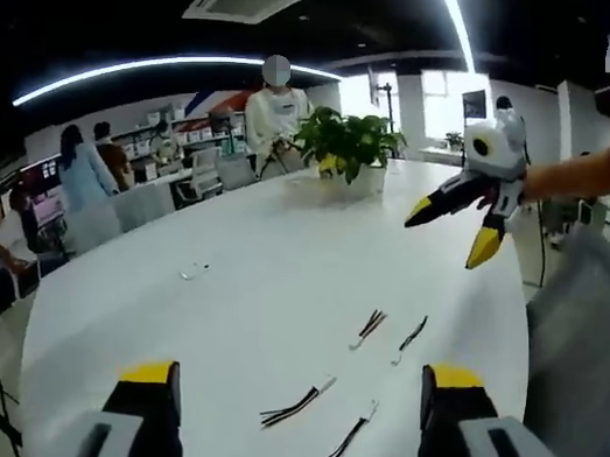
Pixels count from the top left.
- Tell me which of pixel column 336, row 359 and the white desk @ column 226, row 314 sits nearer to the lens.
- Pixel column 336, row 359
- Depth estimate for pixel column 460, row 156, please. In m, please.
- 2.833 m
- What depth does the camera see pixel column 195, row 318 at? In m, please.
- 0.340 m
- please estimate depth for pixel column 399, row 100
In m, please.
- 4.718 m
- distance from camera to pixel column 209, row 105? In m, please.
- 5.231 m
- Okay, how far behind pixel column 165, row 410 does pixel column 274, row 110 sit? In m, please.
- 1.421 m
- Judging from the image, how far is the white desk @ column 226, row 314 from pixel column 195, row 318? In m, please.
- 0.053 m
